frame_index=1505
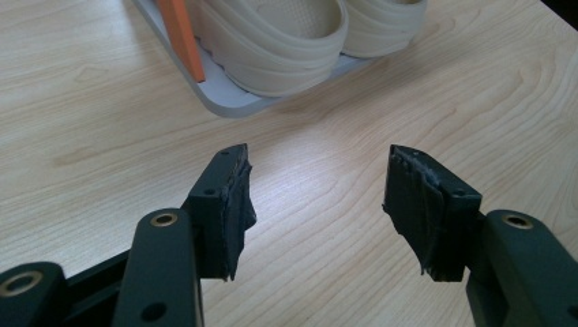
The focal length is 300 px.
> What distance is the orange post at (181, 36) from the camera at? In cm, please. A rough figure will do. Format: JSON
{"result_cm": 19}
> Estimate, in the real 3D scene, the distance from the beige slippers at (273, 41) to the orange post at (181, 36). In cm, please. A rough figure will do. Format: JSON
{"result_cm": 6}
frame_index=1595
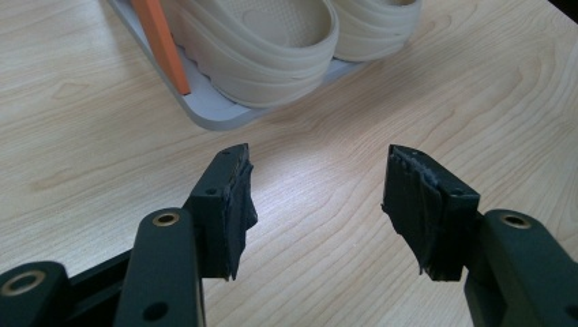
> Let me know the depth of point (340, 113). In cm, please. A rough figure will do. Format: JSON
{"result_cm": 24}
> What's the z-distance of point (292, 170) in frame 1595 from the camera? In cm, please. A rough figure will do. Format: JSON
{"result_cm": 20}
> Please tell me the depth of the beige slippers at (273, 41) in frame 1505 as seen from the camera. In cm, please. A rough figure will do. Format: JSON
{"result_cm": 18}
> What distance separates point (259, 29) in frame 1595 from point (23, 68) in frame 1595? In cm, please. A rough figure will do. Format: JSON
{"result_cm": 16}
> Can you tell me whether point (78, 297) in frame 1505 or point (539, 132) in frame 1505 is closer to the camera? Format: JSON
{"result": "point (78, 297) in frame 1505"}
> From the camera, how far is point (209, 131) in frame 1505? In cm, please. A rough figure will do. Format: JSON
{"result_cm": 20}
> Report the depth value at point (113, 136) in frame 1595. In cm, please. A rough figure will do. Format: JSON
{"result_cm": 19}
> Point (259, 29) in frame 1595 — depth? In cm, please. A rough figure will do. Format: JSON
{"result_cm": 20}
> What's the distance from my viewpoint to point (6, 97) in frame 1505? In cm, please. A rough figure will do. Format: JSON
{"result_cm": 18}
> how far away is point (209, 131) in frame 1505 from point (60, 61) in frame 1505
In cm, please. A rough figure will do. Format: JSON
{"result_cm": 11}
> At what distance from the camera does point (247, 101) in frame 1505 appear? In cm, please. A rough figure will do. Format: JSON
{"result_cm": 21}
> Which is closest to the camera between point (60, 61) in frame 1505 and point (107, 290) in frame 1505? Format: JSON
{"result": "point (107, 290) in frame 1505"}
